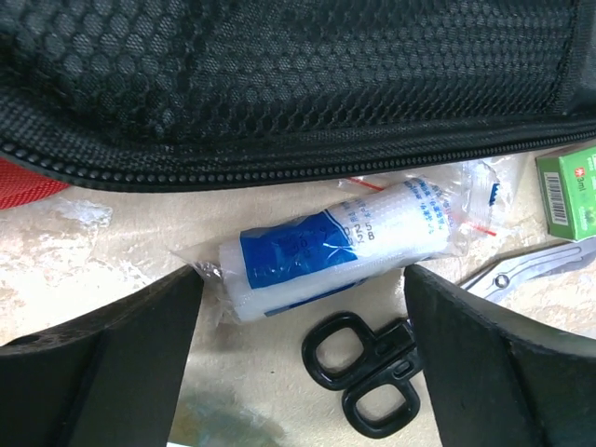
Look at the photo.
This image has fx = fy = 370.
<question>What distance is there between the spot at (237,169) and the spot at (517,40)? I need it in cm. A rough figure will do.</question>
<answer>My estimate is 9 centimetres.</answer>
<question>18 centimetres — is the spot at (517,40) closer than that to the camera? Yes or no?</question>
<answer>yes</answer>
<question>How far away from the viewer does the green box @ (568,191) sit? I need it in cm. A rough figure will do.</question>
<answer>It's about 14 centimetres away.</answer>
<question>Please give distance of the spot at (397,283) from the green box @ (568,191). I need it in cm. A rough figure will do.</question>
<answer>Estimated: 8 centimetres.</answer>
<question>I'm trying to tell which is farther from the camera, the bagged blue-and-white bandage roll @ (340,246) or the spot at (342,109).</question>
<answer>The bagged blue-and-white bandage roll @ (340,246) is the farther one.</answer>
<question>I need to know: is the spot at (397,283) over 30 centimetres from the camera? Yes or no?</question>
<answer>no</answer>
<question>What's farther from the viewpoint: the spot at (336,142) or the spot at (388,399)?</question>
<answer>It would be the spot at (388,399).</answer>
